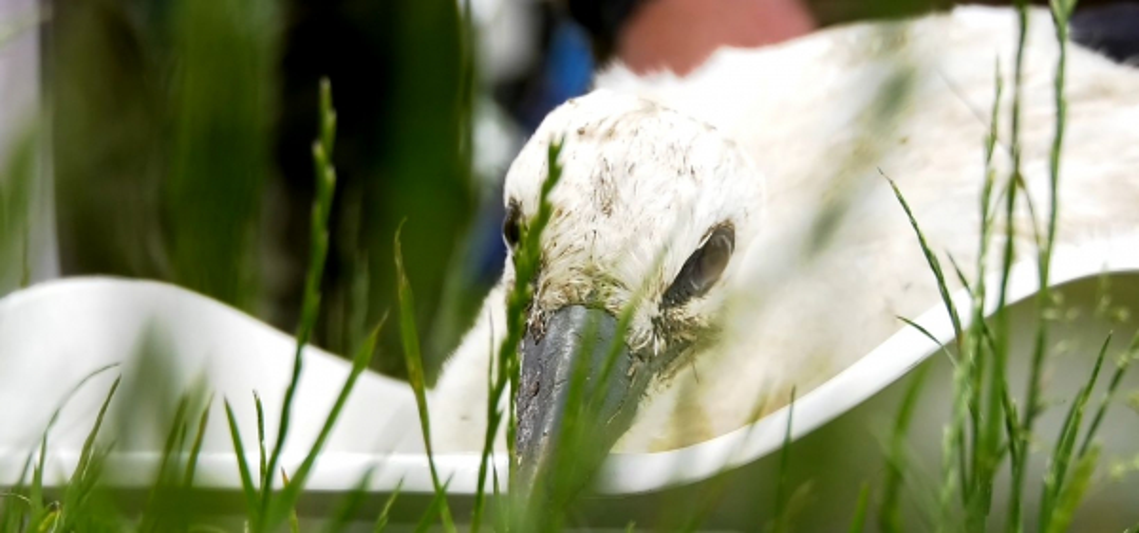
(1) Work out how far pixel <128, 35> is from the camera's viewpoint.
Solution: approx. 35.0 cm
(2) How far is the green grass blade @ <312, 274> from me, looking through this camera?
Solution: approx. 39.7 cm
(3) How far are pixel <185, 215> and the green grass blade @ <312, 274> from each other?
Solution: approx. 6.1 cm
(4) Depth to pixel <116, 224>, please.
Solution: approx. 37.7 cm
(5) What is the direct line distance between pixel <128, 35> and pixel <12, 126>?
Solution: approx. 4.1 cm
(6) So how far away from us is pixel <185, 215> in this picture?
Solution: approx. 34.0 cm
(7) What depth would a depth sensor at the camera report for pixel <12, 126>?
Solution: approx. 36.9 cm
